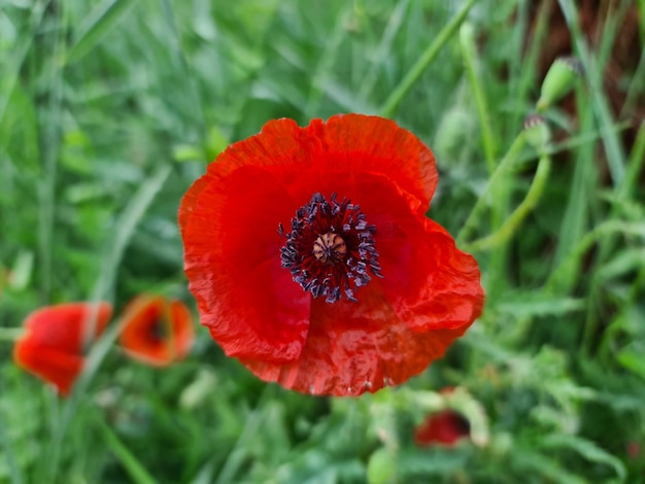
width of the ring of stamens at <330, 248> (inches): 1.0
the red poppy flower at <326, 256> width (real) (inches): 2.8
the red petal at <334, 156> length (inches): 1.9
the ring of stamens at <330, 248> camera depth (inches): 10.5
